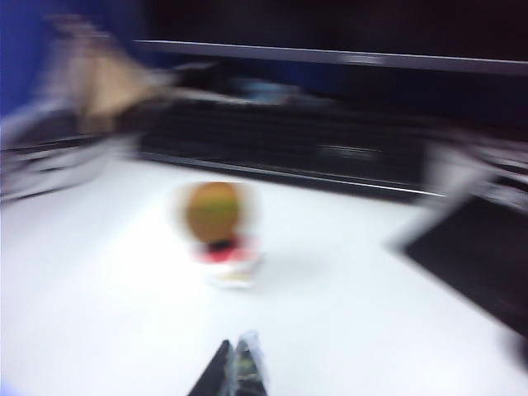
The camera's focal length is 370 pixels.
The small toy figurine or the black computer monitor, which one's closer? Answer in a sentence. Depth-wise, of the black computer monitor and the small toy figurine, the nearer is the small toy figurine.
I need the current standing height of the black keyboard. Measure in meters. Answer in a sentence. The black keyboard stands 0.046 meters high.
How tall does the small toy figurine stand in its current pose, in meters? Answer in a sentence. The small toy figurine rises 0.109 meters from the table.
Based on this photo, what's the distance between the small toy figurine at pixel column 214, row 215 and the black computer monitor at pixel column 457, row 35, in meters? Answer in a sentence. A straight line from the small toy figurine at pixel column 214, row 215 to the black computer monitor at pixel column 457, row 35 would be 0.339 meters long.
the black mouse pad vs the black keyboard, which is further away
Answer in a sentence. In this photo, of the black mouse pad and the black keyboard, the more distant one is the black keyboard.
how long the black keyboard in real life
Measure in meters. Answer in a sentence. The longest side of the black keyboard is approximately 0.395 meters.
